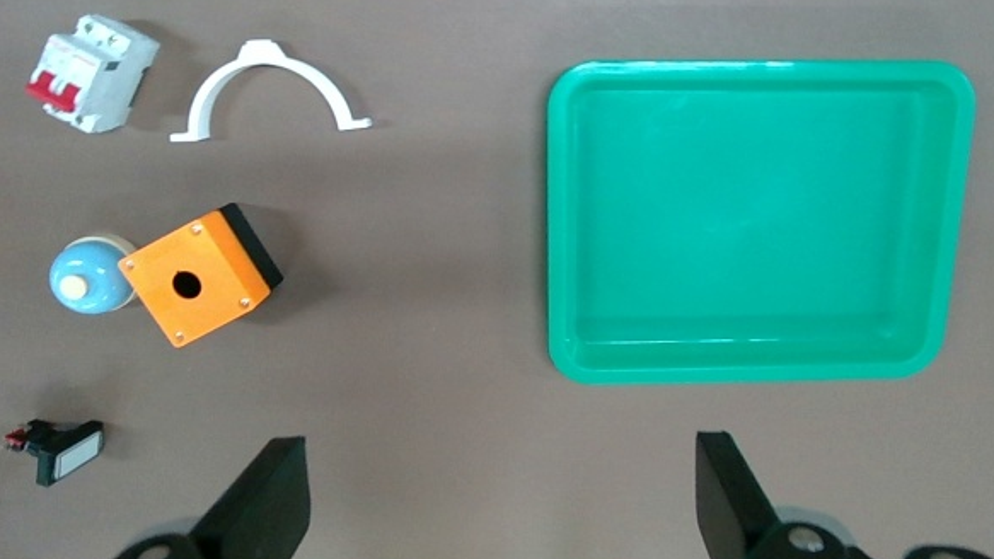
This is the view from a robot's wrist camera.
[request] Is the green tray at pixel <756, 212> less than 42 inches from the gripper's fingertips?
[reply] yes
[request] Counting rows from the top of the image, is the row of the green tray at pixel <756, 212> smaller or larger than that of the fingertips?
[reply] smaller
